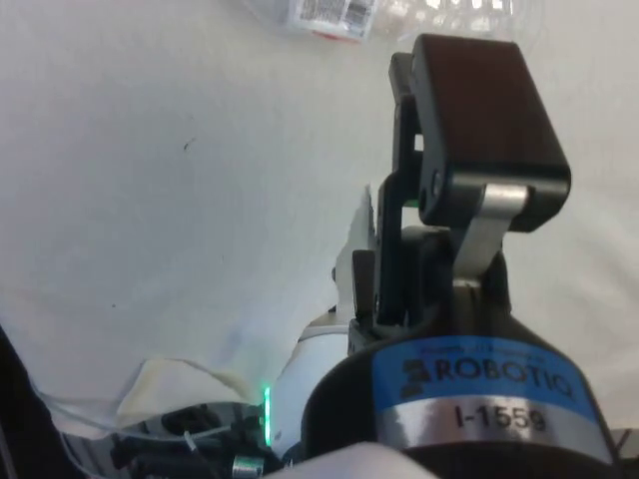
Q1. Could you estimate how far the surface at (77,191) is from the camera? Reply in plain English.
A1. Relative to the camera, the surface at (77,191) sits at a depth of 52 cm.

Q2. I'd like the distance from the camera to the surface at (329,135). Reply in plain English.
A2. In this image, the depth of the surface at (329,135) is roughly 49 cm.

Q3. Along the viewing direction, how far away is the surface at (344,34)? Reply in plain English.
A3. The surface at (344,34) appears at a camera distance of 38 cm.

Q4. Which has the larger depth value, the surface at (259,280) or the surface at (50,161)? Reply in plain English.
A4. Of the surface at (259,280) and the surface at (50,161), the more remote from the camera is the surface at (259,280).

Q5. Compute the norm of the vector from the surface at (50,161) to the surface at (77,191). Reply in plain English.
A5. As the crow flies, the surface at (50,161) to the surface at (77,191) is 3 cm.

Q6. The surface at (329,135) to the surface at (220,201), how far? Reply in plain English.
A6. The real-world distance between the surface at (329,135) and the surface at (220,201) is approximately 12 cm.

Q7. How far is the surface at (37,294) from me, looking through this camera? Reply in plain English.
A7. In camera coordinates, the surface at (37,294) has a depth of 60 cm.

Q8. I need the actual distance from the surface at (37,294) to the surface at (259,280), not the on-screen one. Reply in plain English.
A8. The real-world distance between the surface at (37,294) and the surface at (259,280) is approximately 22 cm.

